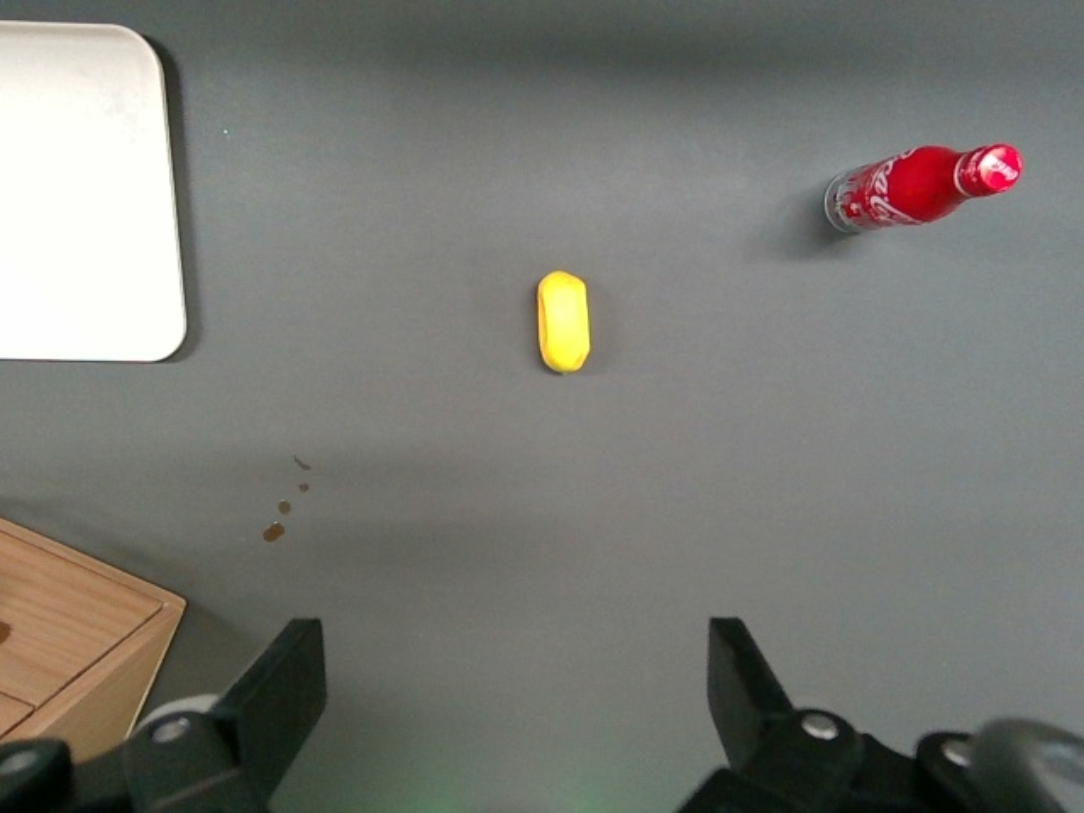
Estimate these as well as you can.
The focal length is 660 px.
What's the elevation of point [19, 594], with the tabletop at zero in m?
0.08 metres
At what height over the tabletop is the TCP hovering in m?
0.43 metres
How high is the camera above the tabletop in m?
0.57 metres
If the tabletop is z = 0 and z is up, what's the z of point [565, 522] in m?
0.00 metres
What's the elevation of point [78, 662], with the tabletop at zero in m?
0.12 metres
